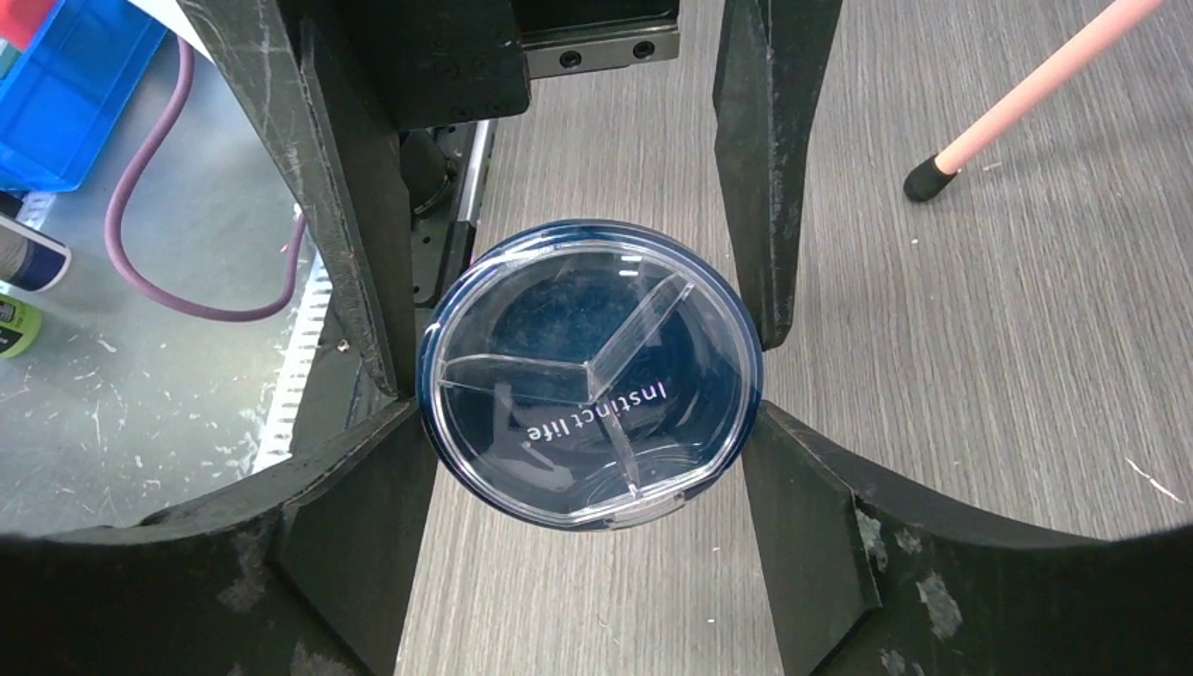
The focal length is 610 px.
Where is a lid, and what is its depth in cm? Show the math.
Location: (590, 352)
Edges: (419, 375), (761, 375)
Span in pixels = 761 - 419 = 342 px
True span ~ 7.2 cm
Depth = focal length * true span / span in pixels = 610 * 7.2 / 342 = 12.8 cm
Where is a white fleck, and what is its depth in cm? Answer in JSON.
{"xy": [1141, 472], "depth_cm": 28.0}
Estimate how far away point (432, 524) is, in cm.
36.1
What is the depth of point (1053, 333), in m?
0.31
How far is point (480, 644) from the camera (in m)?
0.33
